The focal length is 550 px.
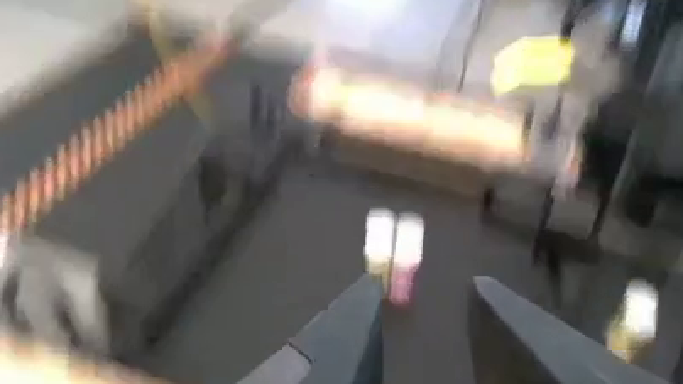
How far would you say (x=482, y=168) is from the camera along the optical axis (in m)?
0.651

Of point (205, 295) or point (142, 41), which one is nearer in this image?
point (205, 295)

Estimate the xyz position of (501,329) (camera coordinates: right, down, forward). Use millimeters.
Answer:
(24, 21, 81)

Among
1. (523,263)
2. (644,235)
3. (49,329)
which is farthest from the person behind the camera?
(523,263)

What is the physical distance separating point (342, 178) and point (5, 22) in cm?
274.0

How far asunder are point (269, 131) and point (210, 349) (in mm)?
331

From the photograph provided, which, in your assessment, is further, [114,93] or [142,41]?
[142,41]

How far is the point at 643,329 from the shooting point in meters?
0.447

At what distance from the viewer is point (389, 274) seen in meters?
0.518

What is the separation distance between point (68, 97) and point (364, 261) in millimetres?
488

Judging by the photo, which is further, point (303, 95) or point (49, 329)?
point (303, 95)

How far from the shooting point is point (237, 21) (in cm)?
291.0

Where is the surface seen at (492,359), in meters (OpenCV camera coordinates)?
(0.025, 0.027, 0.087)

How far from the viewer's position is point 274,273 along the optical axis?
53.4 centimetres

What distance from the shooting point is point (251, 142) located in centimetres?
70.2

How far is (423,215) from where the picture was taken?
602 millimetres

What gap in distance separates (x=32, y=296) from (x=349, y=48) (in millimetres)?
2424

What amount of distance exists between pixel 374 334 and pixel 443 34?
3.040 metres

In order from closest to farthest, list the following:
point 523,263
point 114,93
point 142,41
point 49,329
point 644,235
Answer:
point 644,235 < point 49,329 < point 523,263 < point 114,93 < point 142,41

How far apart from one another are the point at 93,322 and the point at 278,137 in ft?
0.959

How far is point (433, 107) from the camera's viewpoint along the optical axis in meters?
0.765

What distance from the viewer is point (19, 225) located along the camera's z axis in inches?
22.80

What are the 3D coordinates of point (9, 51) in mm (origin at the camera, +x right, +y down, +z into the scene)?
(-1477, -624, 2538)
